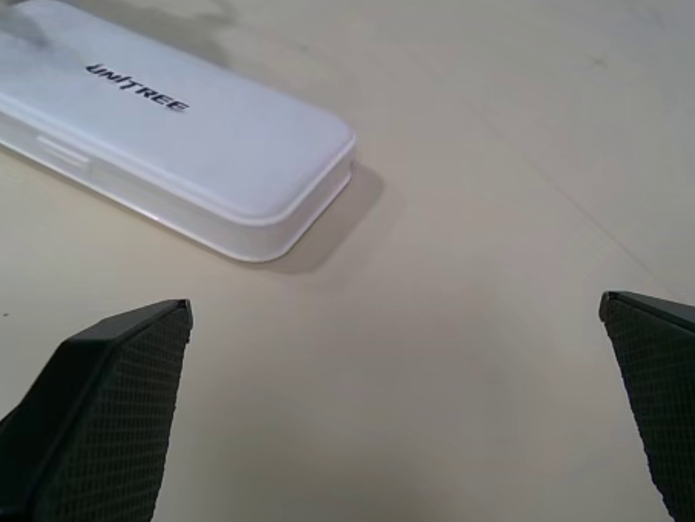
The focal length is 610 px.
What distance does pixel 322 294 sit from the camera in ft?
0.732

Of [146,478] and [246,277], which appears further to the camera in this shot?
[246,277]

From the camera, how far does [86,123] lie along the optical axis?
21.8 centimetres

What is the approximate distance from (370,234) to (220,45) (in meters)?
0.152

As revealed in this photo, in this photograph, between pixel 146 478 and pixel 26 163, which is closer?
pixel 146 478

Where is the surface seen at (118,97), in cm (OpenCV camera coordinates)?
(-8.7, -6.2, 23.0)

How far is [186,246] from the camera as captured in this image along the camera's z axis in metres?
0.230

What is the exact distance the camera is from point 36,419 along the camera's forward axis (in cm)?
6.2

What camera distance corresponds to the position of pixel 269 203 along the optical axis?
0.206m

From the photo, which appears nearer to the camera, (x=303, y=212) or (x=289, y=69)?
(x=303, y=212)

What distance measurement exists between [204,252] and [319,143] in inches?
2.36

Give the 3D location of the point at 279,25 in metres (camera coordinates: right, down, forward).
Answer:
(-0.039, -0.136, 0.350)

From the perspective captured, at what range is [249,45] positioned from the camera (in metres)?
0.331

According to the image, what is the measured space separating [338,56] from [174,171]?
0.541 feet

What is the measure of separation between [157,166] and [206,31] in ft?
0.513

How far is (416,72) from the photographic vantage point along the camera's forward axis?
1.120ft

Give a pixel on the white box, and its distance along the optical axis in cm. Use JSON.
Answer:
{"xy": [129, 125], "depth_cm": 22.1}

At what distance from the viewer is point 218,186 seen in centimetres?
20.7
